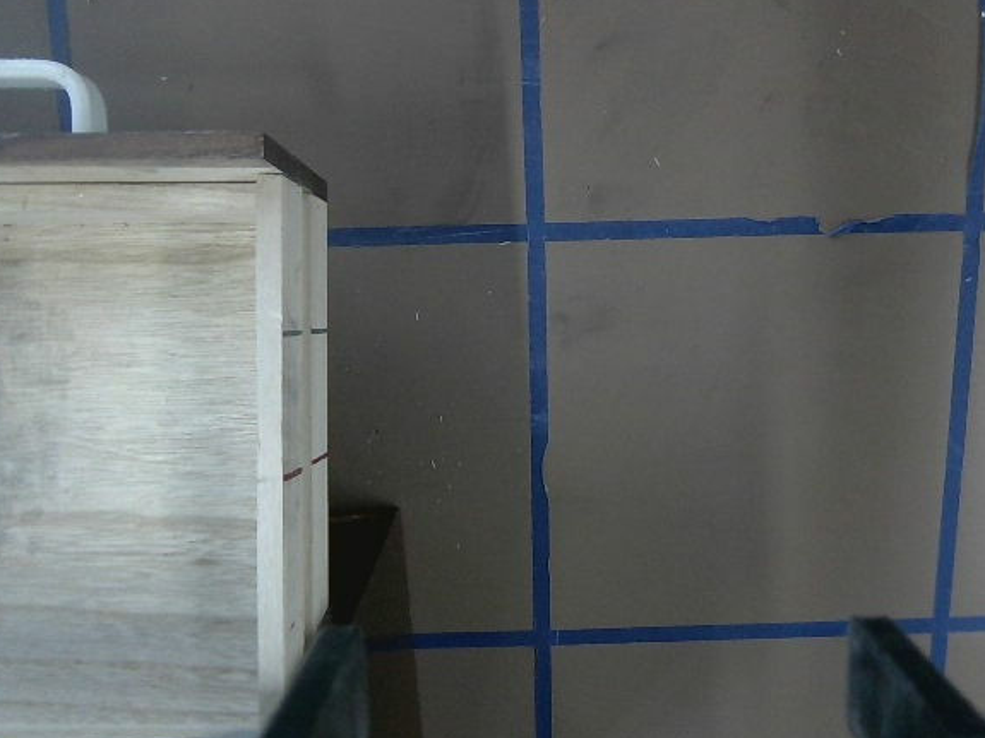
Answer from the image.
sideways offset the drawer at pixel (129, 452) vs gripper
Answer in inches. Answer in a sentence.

The left/right gap between the gripper fingers and the drawer at pixel (129, 452) measures 7.2 in left.

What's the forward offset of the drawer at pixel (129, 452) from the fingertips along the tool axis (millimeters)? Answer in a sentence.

The axial distance from the jaws to the drawer at pixel (129, 452) is 167 mm.

